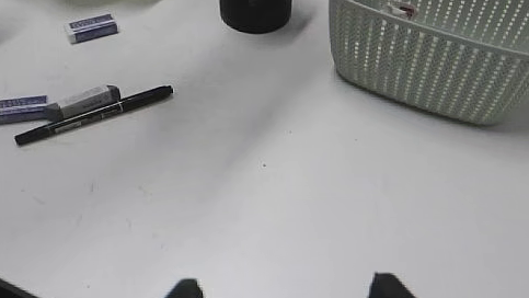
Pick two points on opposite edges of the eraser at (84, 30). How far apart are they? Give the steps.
Actual size ≈ 4.7 cm
Endpoints: (67, 34), (115, 23)
Size in the image = sqrt((115 - 67)^2 + (34 - 23)^2) = 49 px
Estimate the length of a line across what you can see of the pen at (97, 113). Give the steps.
Actual size ≈ 13.6 cm
Endpoints: (17, 141), (172, 89)
Size in the image = sqrt((172 - 17)^2 + (141 - 89)^2) = 163 px
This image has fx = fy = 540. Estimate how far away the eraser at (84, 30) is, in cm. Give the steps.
Distance from the camera = focal length * actual size / size in the image = 540 * 4.7 / 49 = 51.8 cm
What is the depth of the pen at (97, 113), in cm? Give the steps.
Distance from the camera = focal length * actual size / size in the image = 540 * 13.6 / 163 = 45.1 cm
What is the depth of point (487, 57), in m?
0.43
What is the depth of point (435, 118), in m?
0.50
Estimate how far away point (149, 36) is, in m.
0.55
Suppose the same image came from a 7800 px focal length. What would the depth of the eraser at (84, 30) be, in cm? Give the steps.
Distance from the camera = focal length * actual size / size in the image = 7800 * 4.7 / 49 = 748.2 cm
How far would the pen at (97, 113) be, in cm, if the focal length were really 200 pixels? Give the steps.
Distance from the camera = focal length * actual size / size in the image = 200 * 13.6 / 163 = 16.7 cm
